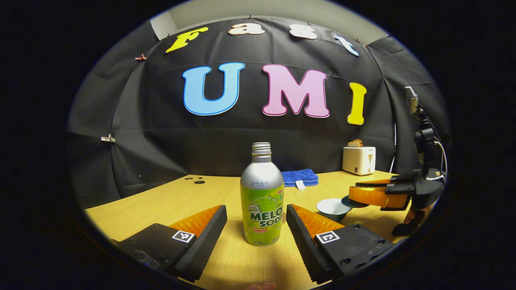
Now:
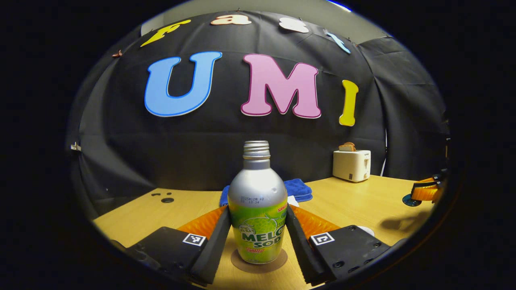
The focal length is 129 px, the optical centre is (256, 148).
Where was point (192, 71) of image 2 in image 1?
[222, 79]
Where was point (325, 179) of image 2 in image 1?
[335, 172]
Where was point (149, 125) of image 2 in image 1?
[187, 122]
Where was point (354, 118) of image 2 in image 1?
[363, 117]
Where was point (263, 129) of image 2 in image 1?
[280, 126]
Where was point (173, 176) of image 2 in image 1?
[206, 164]
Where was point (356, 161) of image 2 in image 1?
[360, 156]
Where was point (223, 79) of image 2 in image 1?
[248, 86]
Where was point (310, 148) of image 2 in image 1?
[319, 143]
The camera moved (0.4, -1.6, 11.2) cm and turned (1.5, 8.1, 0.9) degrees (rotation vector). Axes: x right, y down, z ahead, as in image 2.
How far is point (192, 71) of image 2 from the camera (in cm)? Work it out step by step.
Same point in image 1: (222, 79)
Lens distortion: too large to triangulate
Depth by eye ~ 34.4 cm
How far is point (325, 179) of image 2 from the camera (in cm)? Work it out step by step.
Same point in image 1: (335, 172)
Lens distortion: too large to triangulate
Depth by eye ~ 49.7 cm
